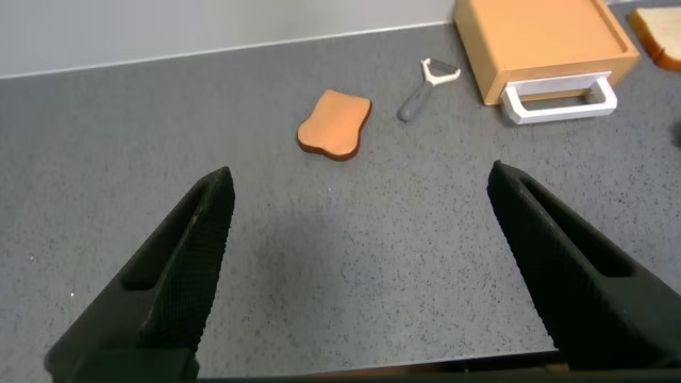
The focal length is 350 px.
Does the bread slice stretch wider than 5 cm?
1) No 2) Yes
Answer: 2
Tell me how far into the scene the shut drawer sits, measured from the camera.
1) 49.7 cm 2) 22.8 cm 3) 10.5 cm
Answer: 1
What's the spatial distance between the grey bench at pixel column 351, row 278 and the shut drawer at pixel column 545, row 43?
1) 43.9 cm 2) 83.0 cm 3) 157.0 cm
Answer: 1
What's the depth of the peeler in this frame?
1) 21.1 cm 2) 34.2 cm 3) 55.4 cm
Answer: 3
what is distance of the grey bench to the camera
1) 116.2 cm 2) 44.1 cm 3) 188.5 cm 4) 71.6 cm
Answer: 2
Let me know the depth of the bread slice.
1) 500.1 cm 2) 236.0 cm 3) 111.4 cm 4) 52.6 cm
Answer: 4
